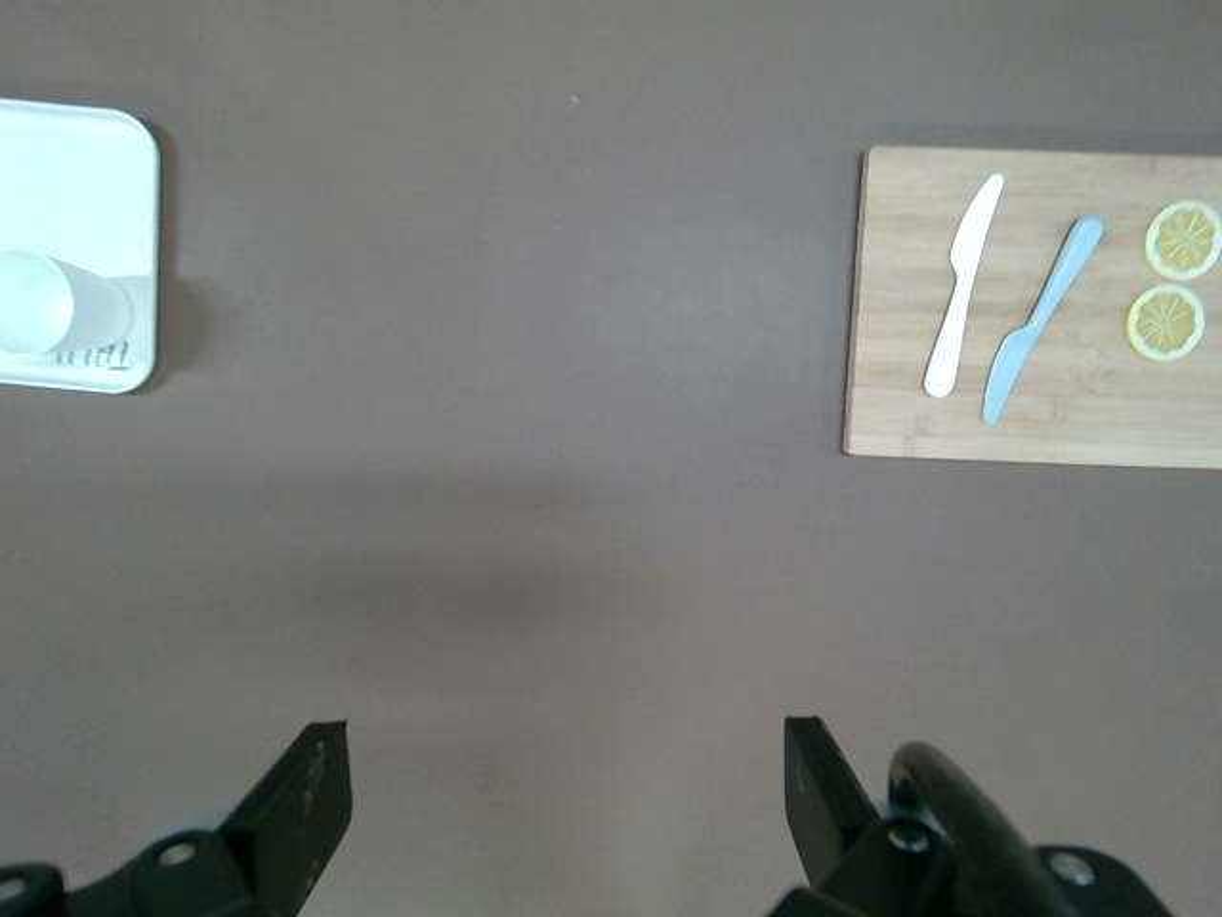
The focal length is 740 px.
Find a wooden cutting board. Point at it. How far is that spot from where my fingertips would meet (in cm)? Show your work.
Where the fingertips would meet: pixel (566, 730), depth ≈ 16.4 cm
Wooden cutting board: pixel (1093, 402), depth ≈ 58.3 cm
Forward = object depth - fingertip depth = 58.3 - 16.4 = 41.9 cm
Right of the fingertips ≈ 39.1 cm
Down from the fingertips ≈ -10.7 cm
Straight-line distance = √(forward² + right² + down²) = √(41.9² + 39.1² + (-10.7)²) = 58.3 cm
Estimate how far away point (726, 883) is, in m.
0.641
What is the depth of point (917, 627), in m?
0.616
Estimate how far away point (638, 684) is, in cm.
62.5
